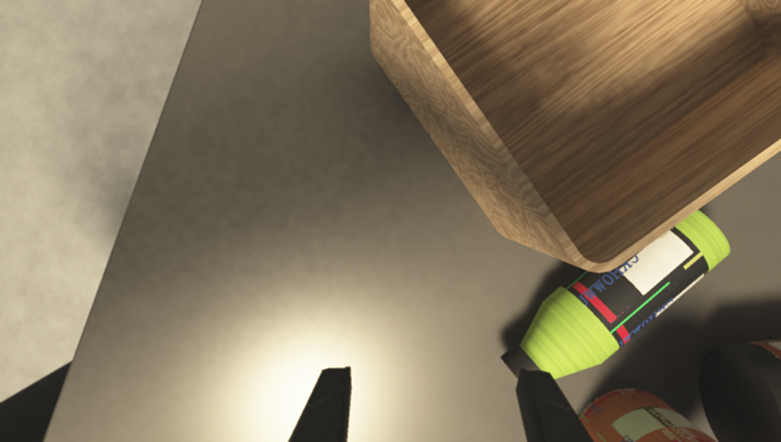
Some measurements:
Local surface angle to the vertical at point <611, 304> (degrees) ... 71
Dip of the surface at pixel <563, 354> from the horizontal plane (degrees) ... 21
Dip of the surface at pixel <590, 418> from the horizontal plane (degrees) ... 90
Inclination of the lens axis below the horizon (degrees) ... 86
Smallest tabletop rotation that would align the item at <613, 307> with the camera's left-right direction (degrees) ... 41
